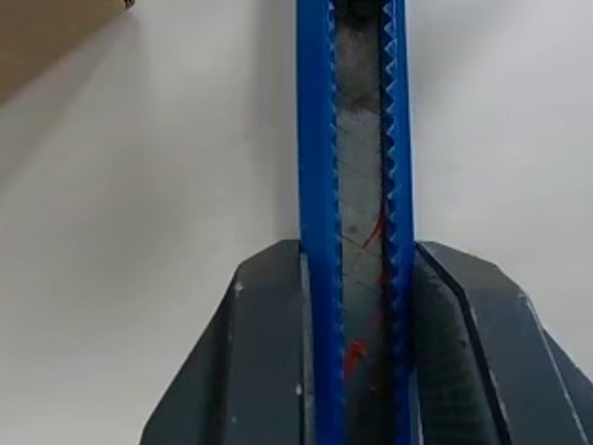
Q1. Is the spot at (552,383) in front of the spot at (365,250), as seen from the camera? Yes or no?
A1. yes

Q2. dist the spot at (365,250) to the spot at (29,250)? (Unit: cm)
A2. Roughly 5.7 cm.

Q3. How far off is the spot at (282,331) from whoever took this picture? (Unit: cm)
A3. It's about 7.3 cm away.

Q4. how far the spot at (400,172) from the spot at (282,331)
(Unit: cm)
A4. roughly 3.5 cm

Q5. depth of the spot at (554,94)
(Unit: cm)
A5. 13.0 cm.

Q6. What's the z-distance of the spot at (40,430) from the camera? (Unit: cm)
A6. The camera is 11.5 cm from the spot at (40,430).

Q7. how far away is the spot at (400,172) from the camera in this shot
(Unit: cm)
A7. The camera is 9.9 cm from the spot at (400,172).

